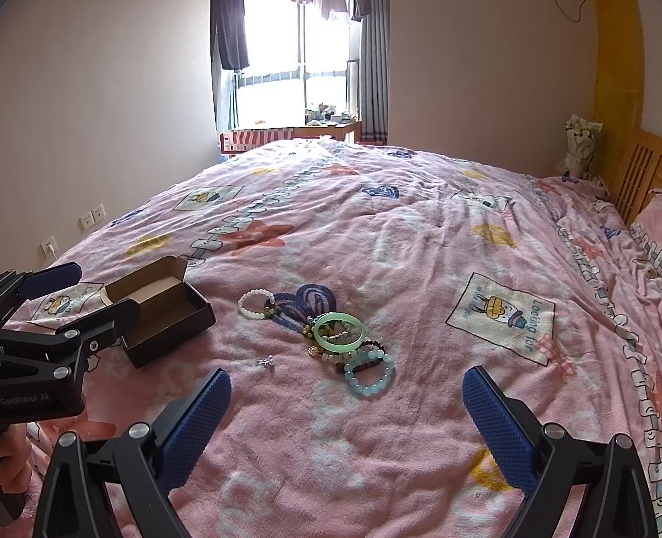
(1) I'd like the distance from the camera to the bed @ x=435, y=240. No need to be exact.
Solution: Maybe 628 millimeters.
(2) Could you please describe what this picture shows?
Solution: Several beaded bracelets, a green bangle and an open box lie on a bed with a pink patterned blanket, with gripper jaws in the foreground and a bright window behind.
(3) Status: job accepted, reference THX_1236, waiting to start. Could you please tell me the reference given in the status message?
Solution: THX_1236
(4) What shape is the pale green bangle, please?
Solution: A round ring
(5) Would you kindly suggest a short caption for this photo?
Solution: Bracelets and a box on a bed
